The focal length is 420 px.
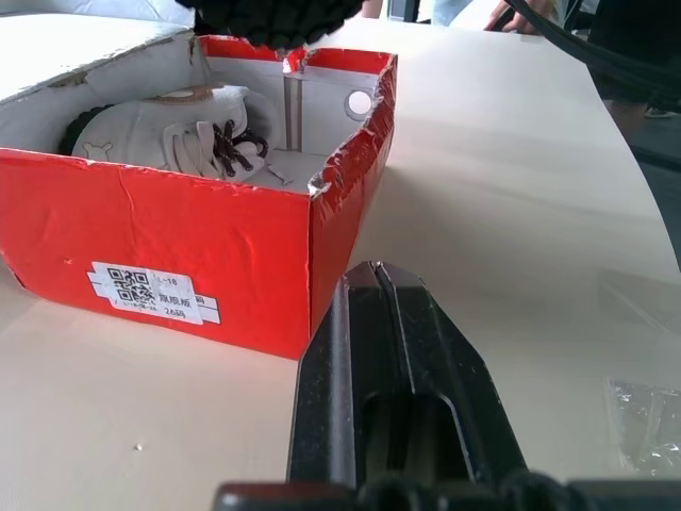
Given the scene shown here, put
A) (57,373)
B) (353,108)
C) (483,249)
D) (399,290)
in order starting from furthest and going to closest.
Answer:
(353,108) > (483,249) > (57,373) > (399,290)

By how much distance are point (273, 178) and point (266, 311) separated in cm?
15.0

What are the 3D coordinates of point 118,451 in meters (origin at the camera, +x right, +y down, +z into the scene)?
(-0.081, 0.071, 0.151)

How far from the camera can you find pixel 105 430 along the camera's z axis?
15.7 cm

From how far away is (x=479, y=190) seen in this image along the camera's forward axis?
1.006ft

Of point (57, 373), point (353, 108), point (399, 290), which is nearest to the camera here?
point (399, 290)

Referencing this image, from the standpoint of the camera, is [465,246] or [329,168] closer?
[329,168]

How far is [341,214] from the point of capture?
166 millimetres

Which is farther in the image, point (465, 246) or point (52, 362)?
point (465, 246)

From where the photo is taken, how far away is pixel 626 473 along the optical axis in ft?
0.514

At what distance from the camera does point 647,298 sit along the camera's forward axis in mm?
228

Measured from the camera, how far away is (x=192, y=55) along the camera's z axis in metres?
0.295

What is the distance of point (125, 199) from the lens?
150mm

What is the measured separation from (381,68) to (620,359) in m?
0.224

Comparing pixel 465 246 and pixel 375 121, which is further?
pixel 465 246

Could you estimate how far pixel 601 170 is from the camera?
340 millimetres

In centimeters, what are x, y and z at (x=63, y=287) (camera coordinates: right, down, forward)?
(-13.0, 1.4, 19.5)

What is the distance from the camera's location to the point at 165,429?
0.158 meters

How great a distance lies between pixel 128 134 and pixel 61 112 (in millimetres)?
31

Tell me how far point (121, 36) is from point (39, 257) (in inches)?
6.33

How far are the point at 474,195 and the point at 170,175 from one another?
0.222 meters

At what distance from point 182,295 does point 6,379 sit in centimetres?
8.0

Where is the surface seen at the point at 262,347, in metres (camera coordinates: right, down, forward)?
(-0.034, 0.039, 0.183)
